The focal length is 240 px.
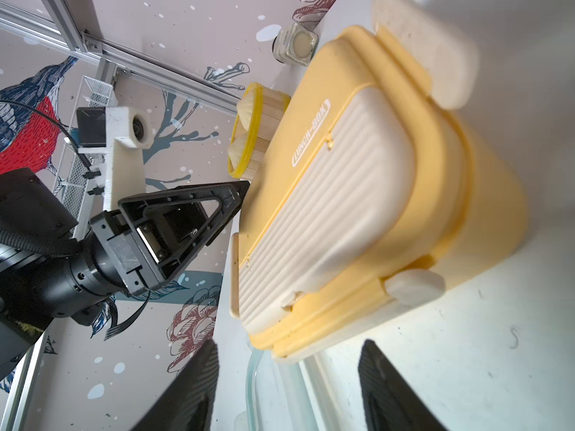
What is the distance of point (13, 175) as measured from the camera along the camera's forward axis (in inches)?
7.54

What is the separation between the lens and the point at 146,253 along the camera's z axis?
0.175 metres

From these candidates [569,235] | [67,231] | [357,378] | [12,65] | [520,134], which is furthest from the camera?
[12,65]

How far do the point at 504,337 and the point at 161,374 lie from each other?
758 millimetres

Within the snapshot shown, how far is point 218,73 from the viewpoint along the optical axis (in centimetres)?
62.7

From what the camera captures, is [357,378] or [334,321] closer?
[334,321]

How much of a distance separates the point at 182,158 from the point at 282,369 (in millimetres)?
577

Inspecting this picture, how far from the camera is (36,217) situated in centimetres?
19.8

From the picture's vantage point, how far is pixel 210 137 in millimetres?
706

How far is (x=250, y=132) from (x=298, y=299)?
30.3 cm

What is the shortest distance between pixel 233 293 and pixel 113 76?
652 millimetres

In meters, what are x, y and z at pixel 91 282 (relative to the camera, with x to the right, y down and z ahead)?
(-0.170, 0.054, 0.209)

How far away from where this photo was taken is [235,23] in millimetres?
476

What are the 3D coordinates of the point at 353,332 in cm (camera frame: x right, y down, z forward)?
(3.4, 5.6, 12.5)

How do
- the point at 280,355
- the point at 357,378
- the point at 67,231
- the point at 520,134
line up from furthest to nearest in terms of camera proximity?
the point at 67,231 → the point at 357,378 → the point at 280,355 → the point at 520,134

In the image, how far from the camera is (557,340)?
10.2 cm

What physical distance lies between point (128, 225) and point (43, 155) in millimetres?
590

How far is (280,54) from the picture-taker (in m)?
0.384

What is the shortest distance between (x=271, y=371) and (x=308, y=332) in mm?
224

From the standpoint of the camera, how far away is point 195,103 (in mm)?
689

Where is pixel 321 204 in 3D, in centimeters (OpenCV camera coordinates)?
(1.6, -0.5, 11.9)

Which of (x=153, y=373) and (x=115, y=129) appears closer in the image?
(x=115, y=129)

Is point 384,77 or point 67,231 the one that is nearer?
point 384,77
